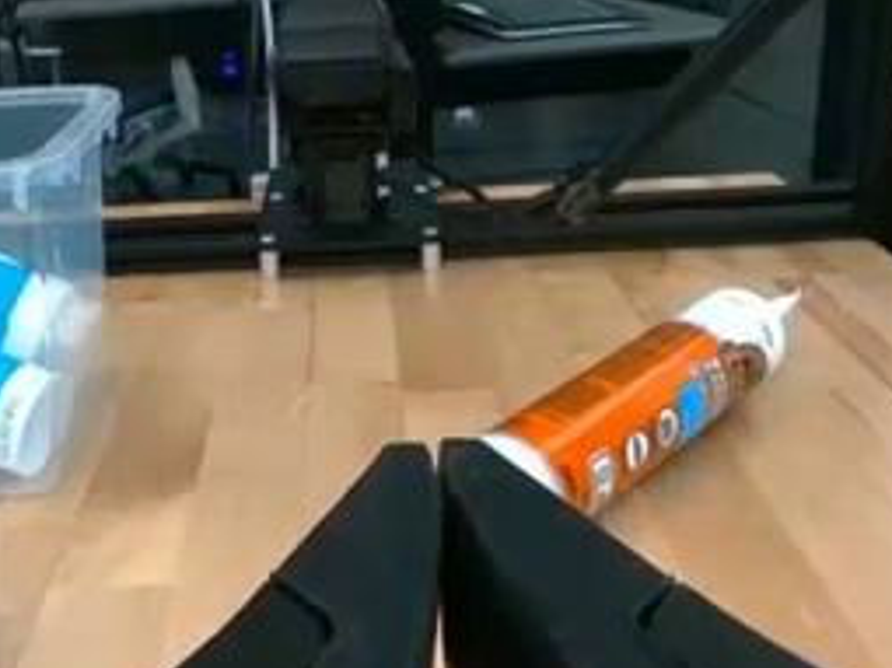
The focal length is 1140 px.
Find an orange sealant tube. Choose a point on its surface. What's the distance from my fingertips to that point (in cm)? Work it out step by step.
Where the fingertips would meet: at (441, 494), depth ~ 11.0 cm
Orange sealant tube: at (592, 438), depth ~ 44.1 cm
Ahead = object depth - fingertip depth = 44.1 - 11.0 = 33.1 cm
Right of the fingertips ~ 9.0 cm
Down from the fingertips ~ 3.7 cm
Straight-line distance = sqrt(ahead**2 + right**2 + down**2) = sqrt(33.1**2 + 9.0**2 + 3.7**2) = 34.5 cm
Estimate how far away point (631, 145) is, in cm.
78.5
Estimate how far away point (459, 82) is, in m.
1.249
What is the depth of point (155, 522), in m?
0.480
